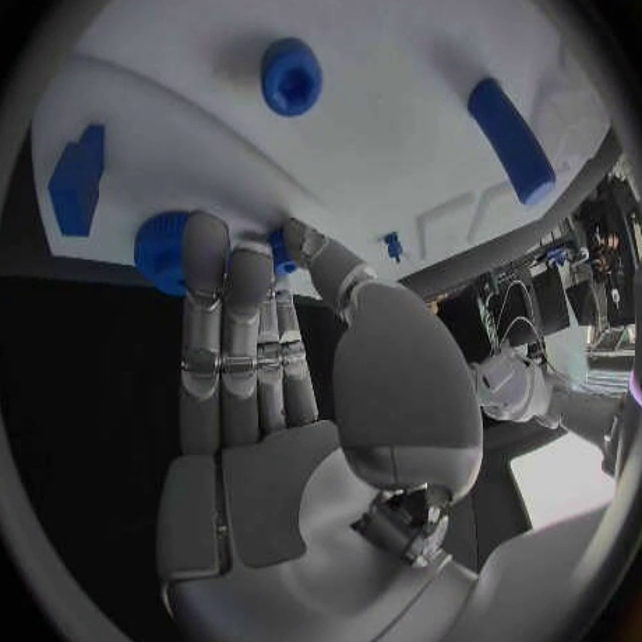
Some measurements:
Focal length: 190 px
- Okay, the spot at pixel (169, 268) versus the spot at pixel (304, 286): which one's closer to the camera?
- Comparing the spot at pixel (169, 268) and the spot at pixel (304, 286), the smaller distance from the camera belongs to the spot at pixel (169, 268).
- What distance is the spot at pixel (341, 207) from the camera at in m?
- From where the picture was taken, the spot at pixel (341, 207) is about 0.102 m away.
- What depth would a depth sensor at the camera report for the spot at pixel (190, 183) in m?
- The distance between the camera and the spot at pixel (190, 183) comes out to 0.062 m.
